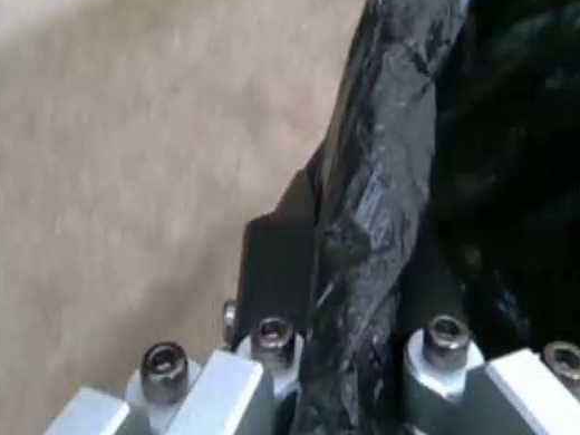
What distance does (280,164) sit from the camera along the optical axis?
481mm

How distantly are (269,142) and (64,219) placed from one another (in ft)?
0.615

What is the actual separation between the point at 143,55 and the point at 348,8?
0.275m

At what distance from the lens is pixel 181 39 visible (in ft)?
1.522

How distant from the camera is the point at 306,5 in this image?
57.8 centimetres

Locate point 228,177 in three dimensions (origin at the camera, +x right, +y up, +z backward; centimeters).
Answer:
(-5.0, 2.4, -44.3)

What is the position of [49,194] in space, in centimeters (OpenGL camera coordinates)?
(-15.8, 1.1, -35.5)

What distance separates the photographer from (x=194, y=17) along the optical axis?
0.482 metres

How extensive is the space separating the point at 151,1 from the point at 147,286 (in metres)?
0.195

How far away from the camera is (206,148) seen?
441 mm

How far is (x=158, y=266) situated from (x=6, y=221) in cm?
10.0

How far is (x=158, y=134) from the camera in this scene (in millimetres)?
419

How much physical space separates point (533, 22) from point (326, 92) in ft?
1.300

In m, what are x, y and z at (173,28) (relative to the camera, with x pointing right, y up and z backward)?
(-0.100, 0.122, -0.463)

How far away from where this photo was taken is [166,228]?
0.396 meters

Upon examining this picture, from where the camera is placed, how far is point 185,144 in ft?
1.412

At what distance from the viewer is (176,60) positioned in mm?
454
